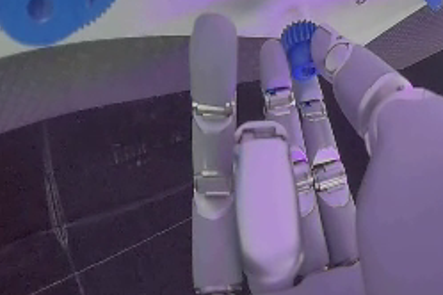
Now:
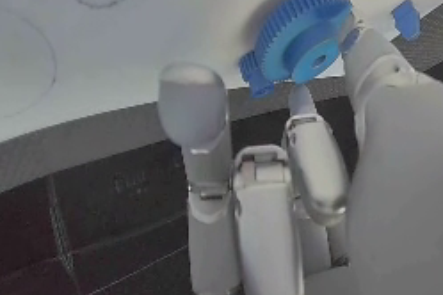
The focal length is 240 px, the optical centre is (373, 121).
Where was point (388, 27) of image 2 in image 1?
out of view
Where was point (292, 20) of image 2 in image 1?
moved
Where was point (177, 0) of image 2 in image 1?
out of view
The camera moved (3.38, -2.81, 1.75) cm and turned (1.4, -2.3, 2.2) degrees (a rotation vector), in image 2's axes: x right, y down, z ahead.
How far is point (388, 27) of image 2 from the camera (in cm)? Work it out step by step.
Same point in image 1: out of view, so can't triangulate
Depth by eye: about 23.1 cm
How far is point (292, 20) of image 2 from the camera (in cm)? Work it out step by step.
Same point in image 1: it moved, so can't triangulate
Depth by eye: about 10.9 cm
